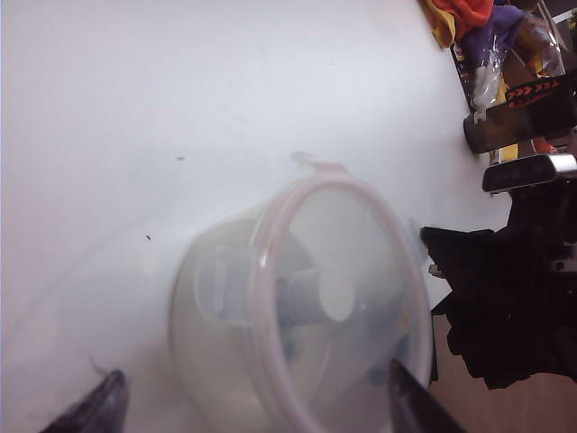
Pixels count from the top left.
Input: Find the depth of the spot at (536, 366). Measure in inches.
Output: 53.0 in
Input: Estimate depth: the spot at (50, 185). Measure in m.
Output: 0.198 m
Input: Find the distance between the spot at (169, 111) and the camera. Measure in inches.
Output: 10.2 in
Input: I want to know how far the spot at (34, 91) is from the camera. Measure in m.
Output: 0.201 m
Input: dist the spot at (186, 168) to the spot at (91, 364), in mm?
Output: 123 mm
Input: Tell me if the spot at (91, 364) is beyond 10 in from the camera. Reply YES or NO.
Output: NO
